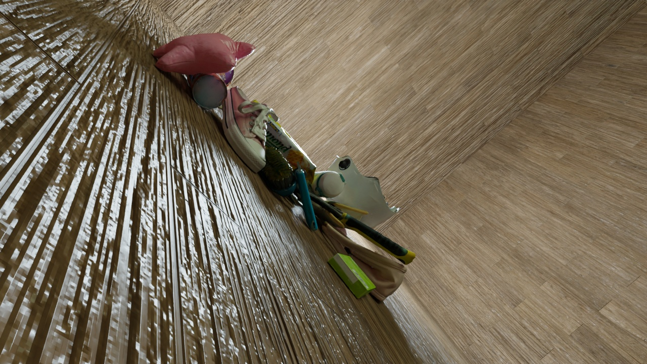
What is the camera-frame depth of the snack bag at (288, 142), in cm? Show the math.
Edge pixels: (267, 123), (312, 182)
True size across the view: about 18.1 cm
Size in pixels = sqrt((312 - 267)^2 + (182 - 123)^2) = 74 px
Focal length: about 460 px
Distance from the camera = focal length * true size / size in pixels = 460 * 18.1 / 74 = 112.5 cm
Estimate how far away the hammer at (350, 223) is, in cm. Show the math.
Edge pixels: (300, 192), (412, 261)
True size across the view: about 28.3 cm
Size in pixels = sqrt((412 - 300)^2 + (261 - 192)^2) = 132 px
Distance from the camera = focal length * true size / size in pixels = 460 * 28.3 / 132 = 98.6 cm
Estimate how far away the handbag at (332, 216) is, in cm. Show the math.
Edge pixels: (296, 199), (347, 217)
True size across the view: about 14.0 cm
Size in pixels = sqrt((347 - 296)^2 + (217 - 199)^2) = 54 px
Distance from the camera = focal length * true size / size in pixels = 460 * 14.0 / 54 = 119.3 cm
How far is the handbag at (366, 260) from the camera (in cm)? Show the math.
Edge pixels: (321, 227), (404, 277)
True size across the view: about 22.9 cm
Size in pixels = sqrt((404 - 321)^2 + (277 - 227)^2) = 97 px
Distance from the camera = focal length * true size / size in pixels = 460 * 22.9 / 97 = 108.6 cm
